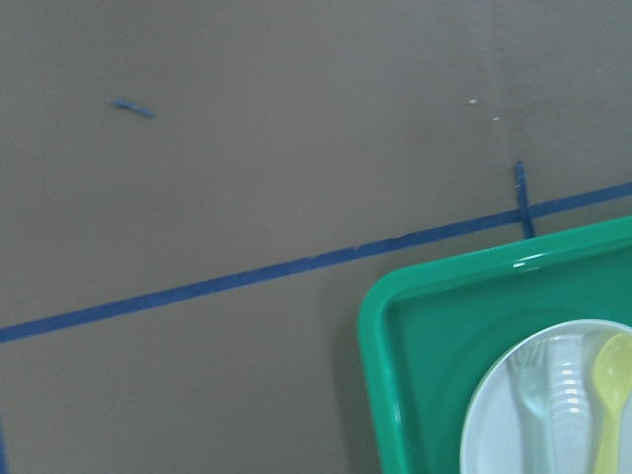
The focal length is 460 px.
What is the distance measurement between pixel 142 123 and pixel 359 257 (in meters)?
0.182

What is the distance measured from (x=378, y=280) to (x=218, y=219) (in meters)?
0.121

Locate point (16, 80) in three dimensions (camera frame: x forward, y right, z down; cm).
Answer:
(31.7, -20.8, -11.0)

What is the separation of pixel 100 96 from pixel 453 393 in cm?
33.3

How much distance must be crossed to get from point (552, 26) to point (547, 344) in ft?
0.800

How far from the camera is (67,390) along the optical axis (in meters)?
0.317

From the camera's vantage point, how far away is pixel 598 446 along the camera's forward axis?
0.333 metres

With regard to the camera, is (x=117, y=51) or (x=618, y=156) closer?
(x=117, y=51)

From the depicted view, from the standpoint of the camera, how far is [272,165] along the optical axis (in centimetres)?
33.3

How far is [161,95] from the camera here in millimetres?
326

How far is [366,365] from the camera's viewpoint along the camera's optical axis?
0.319m

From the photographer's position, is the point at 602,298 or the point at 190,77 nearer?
the point at 190,77

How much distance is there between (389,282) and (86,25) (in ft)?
0.917

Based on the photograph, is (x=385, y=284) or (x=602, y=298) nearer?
(x=385, y=284)

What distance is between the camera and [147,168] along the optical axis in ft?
1.065

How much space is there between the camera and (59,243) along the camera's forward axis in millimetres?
318

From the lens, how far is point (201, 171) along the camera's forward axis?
0.328 metres

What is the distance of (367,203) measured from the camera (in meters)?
0.339

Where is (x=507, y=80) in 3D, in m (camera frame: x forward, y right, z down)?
(0.350, 0.146, -0.121)

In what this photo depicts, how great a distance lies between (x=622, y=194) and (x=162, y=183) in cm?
35.0

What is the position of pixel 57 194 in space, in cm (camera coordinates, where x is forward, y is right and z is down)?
(31.8, -18.0, -3.1)
